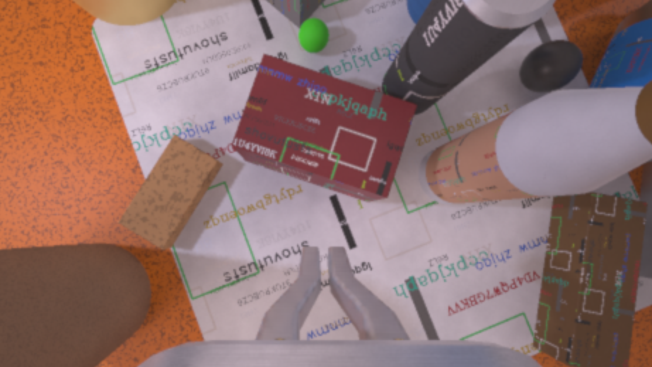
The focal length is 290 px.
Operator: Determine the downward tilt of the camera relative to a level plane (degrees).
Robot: 81
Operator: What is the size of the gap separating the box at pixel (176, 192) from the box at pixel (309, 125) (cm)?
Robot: 2.1
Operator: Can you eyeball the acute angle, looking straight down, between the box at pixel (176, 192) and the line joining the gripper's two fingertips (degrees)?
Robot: 59
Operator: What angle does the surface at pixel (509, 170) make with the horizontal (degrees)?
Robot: 90
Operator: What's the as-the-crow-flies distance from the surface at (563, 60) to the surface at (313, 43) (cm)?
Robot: 20.6
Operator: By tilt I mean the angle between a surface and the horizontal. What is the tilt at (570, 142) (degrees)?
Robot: 68
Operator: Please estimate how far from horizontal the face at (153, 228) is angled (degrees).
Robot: 0
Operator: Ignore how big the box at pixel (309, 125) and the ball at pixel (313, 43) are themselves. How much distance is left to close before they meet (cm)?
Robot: 4.0
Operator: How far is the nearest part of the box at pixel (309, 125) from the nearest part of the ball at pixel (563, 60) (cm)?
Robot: 12.4
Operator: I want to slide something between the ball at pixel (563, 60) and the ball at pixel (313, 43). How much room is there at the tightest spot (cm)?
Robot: 17.6
